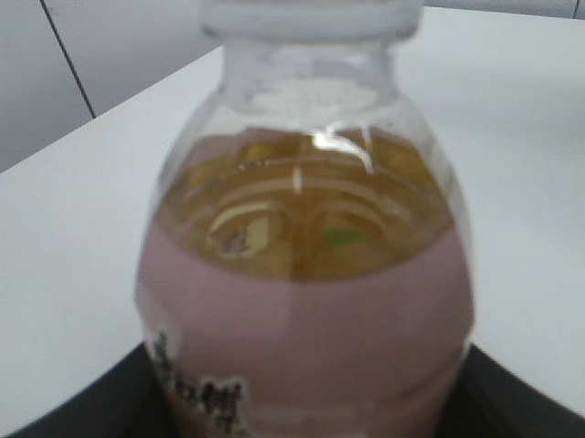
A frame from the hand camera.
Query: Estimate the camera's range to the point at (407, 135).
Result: 0.405 metres
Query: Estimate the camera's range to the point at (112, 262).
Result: 0.324 metres
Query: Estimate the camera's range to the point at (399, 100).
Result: 0.452 metres
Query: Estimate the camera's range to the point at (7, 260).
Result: 0.338 metres
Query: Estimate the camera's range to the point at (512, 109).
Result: 0.418 metres
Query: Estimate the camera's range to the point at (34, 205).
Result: 0.388 metres
